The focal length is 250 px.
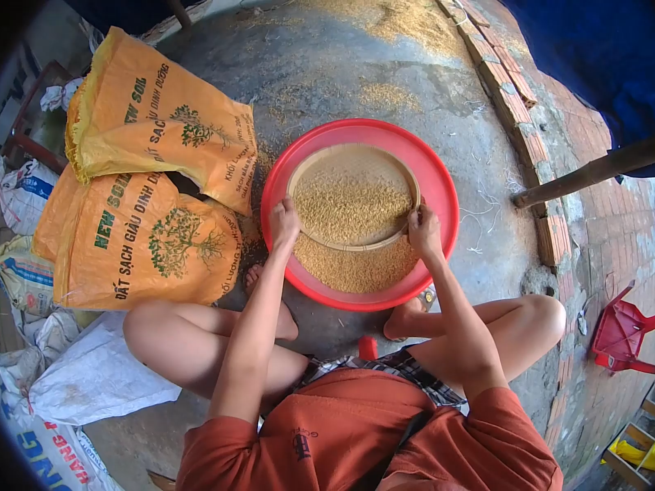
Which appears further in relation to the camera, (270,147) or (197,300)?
(270,147)

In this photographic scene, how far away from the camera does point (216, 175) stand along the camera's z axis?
617mm

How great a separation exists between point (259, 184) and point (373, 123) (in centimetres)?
37.3

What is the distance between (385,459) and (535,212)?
2.906 ft

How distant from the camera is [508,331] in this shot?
312 millimetres

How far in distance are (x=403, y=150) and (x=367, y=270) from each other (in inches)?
13.43

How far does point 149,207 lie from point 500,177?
1.003 metres

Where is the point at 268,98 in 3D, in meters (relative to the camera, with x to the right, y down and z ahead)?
(-0.217, -0.511, 0.755)

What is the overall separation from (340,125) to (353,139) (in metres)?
0.052

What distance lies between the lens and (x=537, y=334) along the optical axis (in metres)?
0.280

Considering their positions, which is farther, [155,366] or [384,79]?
[384,79]

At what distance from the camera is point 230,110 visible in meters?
0.652

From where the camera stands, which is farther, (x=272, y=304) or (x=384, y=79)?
(x=384, y=79)

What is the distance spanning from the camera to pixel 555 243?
0.572 m

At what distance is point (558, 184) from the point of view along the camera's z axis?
44.5 centimetres

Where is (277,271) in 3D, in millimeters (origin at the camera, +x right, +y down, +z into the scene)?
(-84, 43, 415)

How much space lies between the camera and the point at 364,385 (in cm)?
31.4

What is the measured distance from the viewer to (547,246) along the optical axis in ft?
1.962

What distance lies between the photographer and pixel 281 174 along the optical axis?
589mm

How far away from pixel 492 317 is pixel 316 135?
1.851 ft

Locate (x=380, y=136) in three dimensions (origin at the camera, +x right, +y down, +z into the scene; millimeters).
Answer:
(133, -281, 597)

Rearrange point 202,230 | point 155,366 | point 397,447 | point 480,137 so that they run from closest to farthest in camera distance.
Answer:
point 397,447 → point 155,366 → point 202,230 → point 480,137

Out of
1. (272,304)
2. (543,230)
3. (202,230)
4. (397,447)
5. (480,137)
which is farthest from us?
(480,137)
